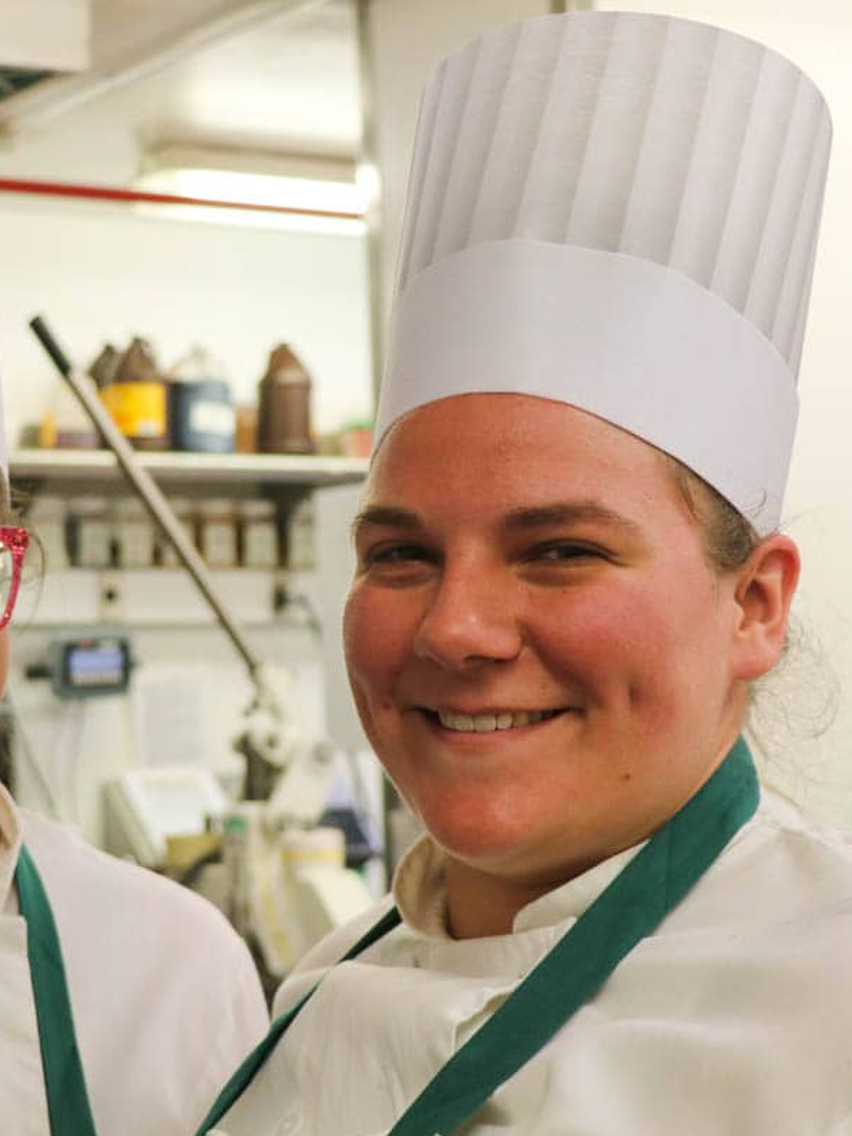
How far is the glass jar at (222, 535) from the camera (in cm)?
611.7
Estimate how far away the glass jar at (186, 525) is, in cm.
607.8
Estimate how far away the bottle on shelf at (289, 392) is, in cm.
578.9
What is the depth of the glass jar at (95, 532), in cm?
605.5
